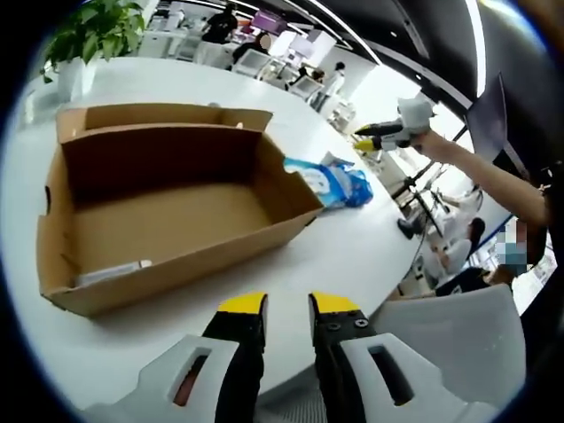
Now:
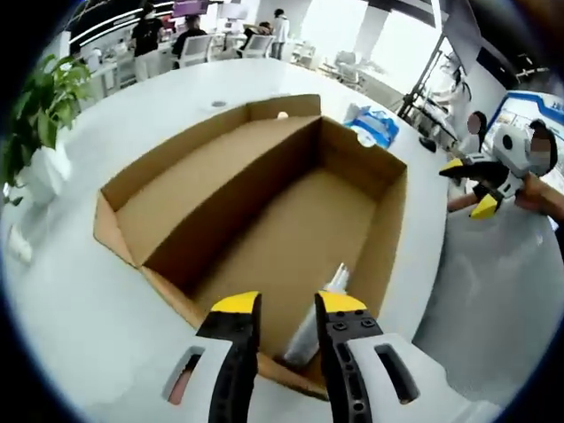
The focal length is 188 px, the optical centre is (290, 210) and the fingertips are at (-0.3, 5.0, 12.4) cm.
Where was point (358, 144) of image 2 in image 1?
[282, 168]
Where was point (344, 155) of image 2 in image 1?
[266, 176]
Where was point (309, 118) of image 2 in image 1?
[251, 129]
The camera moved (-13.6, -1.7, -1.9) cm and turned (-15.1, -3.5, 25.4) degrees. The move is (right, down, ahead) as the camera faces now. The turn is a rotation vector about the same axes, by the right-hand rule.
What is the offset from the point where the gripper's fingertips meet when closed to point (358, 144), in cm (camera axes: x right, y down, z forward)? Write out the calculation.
Same point in image 1: (282, 168)
Lens distortion: too large to triangulate
Depth ≈ 25.1 cm
Right of the camera ≈ 10.0 cm
Down from the camera ≈ -9.8 cm
From the fingertips = (right, down, depth) - fingertips = (10.0, -9.8, 25.1) - (-0.3, 5.0, 12.4) = (10.3, -14.8, 12.7) cm
Would closing now pinch that exact spot? no
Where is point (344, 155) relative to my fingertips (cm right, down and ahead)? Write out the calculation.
Same point in image 1: (266, 176)
Lens distortion: small
Without the rotation = (266, 176) rotated by (15.1, 3.5, -25.4) degrees = (251, 136)
Parallax in x = 251 - 344 = -93 px
Pixels from centre = 251 - 290 = -39 px
Depth = (focal length * move right - pixels from centre * move ahead) / parallax = (188 * (-13.6) - (-39) * (-1.9)) / (-93) = (-2556.8 - 74.1) / (-93) = -2630.9 / (-93) = 28.3 cm
Right of the camera ≈ 8.6 cm
Down from the camera ≈ -8.8 cm
From the fingertips = (right, down, depth) - fingertips = (8.6, -8.8, 28.3) - (-0.3, 5.0, 12.4) = (8.9, -13.8, 15.9) cm
Would closing now pinch that exact spot? no
